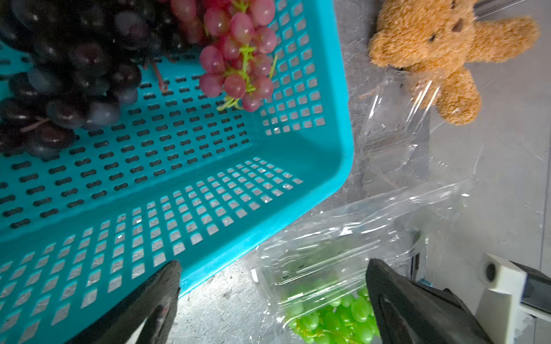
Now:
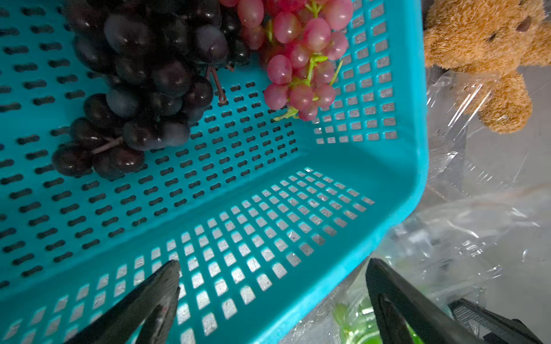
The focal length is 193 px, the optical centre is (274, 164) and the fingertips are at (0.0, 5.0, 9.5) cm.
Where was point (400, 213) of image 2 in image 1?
[323, 189]
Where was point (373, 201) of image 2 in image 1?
[301, 181]
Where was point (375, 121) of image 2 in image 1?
[308, 109]
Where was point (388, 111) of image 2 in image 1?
[316, 100]
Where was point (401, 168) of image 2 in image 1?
[329, 151]
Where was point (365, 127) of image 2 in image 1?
[301, 115]
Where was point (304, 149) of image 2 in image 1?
[254, 141]
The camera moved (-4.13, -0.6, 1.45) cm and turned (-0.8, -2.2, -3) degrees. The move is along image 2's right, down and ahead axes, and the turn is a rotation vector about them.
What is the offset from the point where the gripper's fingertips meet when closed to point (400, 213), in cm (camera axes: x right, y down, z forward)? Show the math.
Match in image 1: (323, 189)
Lens distortion: small
With the camera's turn undone = (323, 189) rotated by (0.8, 2.2, 3) degrees = (330, 189)
Shift in x = 330 - 400 = -70 px
Pixels from centre = 330 - 274 = 56 px
Depth = (focal length × move right - pixels from centre × move ahead) / shift = (193 × (-4.13) - 56 × 1.45) / (-70) = (-797.09 - 81.2) / (-70) = -878.29 / (-70) = 12.5 cm
Right of the camera ≈ 8.2 cm
Down from the camera ≈ 3.0 cm
Offset = (right, down, depth) - fingertips = (8.2, 3.0, 12.5) - (0.0, 5.0, 9.5) = (8.2, -2.0, 3.0) cm
Between the fingers? no
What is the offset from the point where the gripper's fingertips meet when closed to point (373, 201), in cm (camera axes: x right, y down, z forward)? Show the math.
Match in image 1: (301, 181)
Lens distortion: small
With the camera's turn undone = (301, 181) rotated by (0.8, 2.2, 3) degrees = (308, 180)
Shift in x = 308 - 373 = -65 px
Pixels from centre = 308 - 274 = 34 px
Depth = (focal length × move right - pixels from centre × move ahead) / shift = (193 × (-4.13) - 34 × 1.45) / (-65) = (-797.09 - 49.3) / (-65) = -846.39 / (-65) = 13.0 cm
Right of the camera ≈ 6.6 cm
Down from the camera ≈ 2.3 cm
Offset = (right, down, depth) - fingertips = (6.6, 2.3, 13.0) - (0.0, 5.0, 9.5) = (6.6, -2.7, 3.5) cm
Between the fingers? no
